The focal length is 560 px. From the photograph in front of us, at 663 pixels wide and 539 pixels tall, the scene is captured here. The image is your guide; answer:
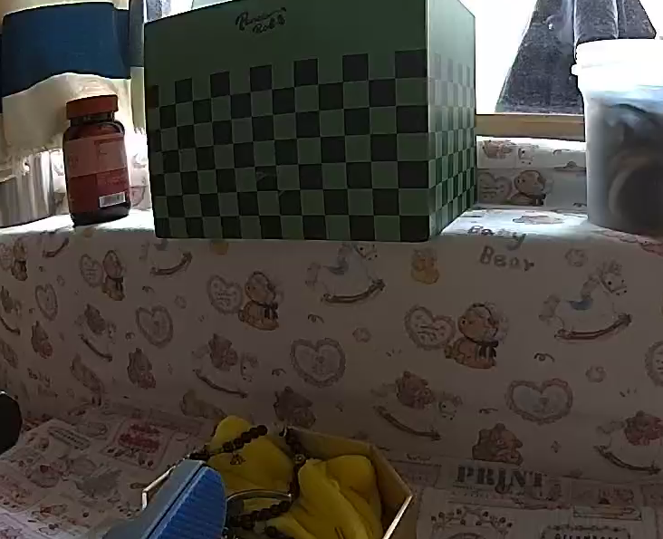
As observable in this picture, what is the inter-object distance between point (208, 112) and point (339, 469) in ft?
0.660

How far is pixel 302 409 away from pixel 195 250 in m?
0.123

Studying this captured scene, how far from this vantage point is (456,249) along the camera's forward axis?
0.283 meters

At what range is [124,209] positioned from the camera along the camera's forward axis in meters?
0.447

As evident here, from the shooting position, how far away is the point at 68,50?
39.0 cm

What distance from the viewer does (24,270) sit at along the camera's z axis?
1.467ft

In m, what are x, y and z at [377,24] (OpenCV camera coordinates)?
(0.017, -0.116, 0.247)

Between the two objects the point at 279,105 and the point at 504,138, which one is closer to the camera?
the point at 279,105

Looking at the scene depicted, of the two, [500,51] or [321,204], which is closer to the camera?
[321,204]

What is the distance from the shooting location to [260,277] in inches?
13.25

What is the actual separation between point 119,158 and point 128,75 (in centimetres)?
7.4

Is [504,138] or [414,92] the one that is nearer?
[414,92]

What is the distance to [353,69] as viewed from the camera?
0.842ft

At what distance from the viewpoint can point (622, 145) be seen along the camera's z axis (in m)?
0.260

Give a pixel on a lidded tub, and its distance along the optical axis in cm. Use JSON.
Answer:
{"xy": [656, 137], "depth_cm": 24.5}

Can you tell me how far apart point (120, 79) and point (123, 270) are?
167mm

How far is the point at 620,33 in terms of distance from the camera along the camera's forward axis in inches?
22.09

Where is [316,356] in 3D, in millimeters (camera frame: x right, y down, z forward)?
(-10, 52, 335)
